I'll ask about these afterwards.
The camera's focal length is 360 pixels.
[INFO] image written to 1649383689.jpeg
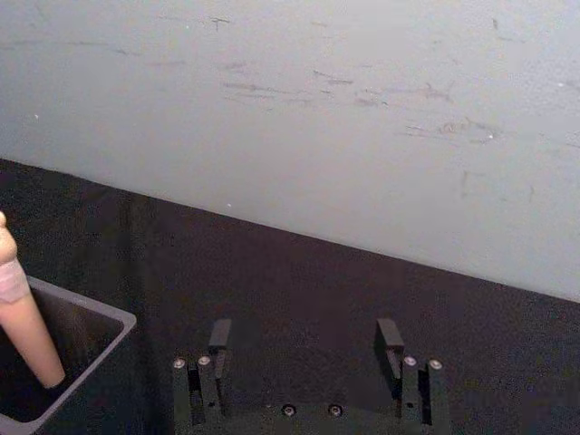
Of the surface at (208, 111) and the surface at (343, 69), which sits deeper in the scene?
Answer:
The surface at (208, 111) is further away.
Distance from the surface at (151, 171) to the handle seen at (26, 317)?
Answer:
The distance is about 345 mm.
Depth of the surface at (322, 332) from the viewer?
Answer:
310 mm.
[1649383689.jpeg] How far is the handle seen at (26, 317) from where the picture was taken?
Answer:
Roughly 144 mm from the viewpoint.
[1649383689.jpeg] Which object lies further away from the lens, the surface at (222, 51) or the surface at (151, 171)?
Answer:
The surface at (151, 171), by depth.
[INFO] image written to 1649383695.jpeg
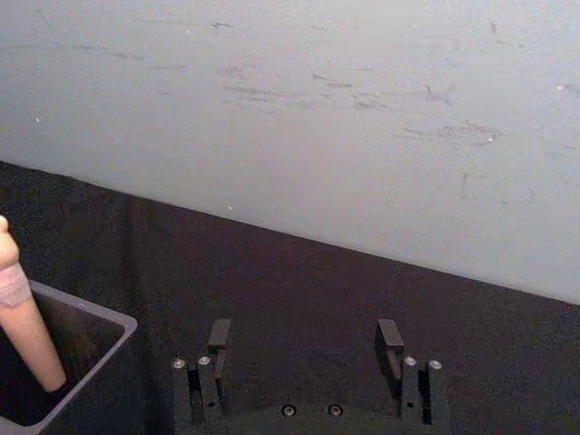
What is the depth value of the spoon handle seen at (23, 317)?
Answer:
Its depth is about 143 mm.
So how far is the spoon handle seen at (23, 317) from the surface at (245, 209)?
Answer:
My estimate is 318 mm.
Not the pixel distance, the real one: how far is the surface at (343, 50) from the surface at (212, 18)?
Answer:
I get 136 mm.
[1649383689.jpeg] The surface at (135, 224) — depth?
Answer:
Estimated at 415 mm.
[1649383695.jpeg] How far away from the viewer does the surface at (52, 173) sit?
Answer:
Somewhere near 511 mm.
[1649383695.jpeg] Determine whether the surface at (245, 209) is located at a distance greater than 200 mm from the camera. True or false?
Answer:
True.
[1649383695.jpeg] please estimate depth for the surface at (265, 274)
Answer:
Maybe 370 mm.
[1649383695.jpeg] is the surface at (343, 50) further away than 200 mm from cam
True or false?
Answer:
True.
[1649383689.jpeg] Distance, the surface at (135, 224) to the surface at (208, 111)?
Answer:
156 mm
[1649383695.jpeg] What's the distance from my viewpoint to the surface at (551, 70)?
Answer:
Somewhere near 295 mm.
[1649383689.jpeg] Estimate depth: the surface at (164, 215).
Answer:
437 mm, roughly.
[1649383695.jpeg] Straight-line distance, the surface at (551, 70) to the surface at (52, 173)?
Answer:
~603 mm
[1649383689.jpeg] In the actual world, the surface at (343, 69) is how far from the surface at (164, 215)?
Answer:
Looks like 265 mm.
